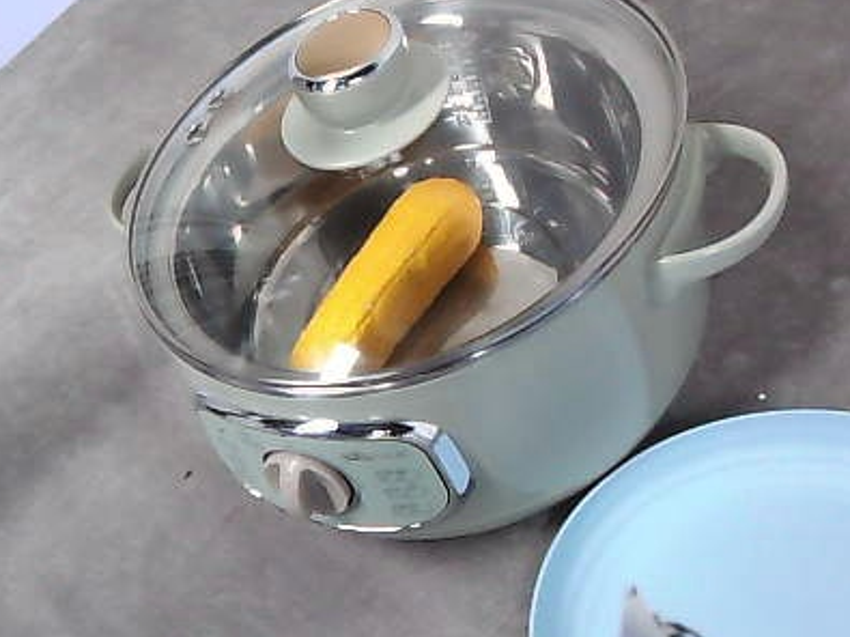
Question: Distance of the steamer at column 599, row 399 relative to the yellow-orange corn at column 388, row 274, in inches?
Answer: Roughly 4.5 in

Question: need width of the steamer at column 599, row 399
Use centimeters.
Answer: Roughly 24.6 cm

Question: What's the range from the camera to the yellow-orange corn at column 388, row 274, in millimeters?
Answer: Roughly 441 mm

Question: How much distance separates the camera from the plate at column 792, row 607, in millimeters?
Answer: Roughly 382 mm

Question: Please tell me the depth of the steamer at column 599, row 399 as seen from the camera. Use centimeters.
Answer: Roughly 38.0 cm

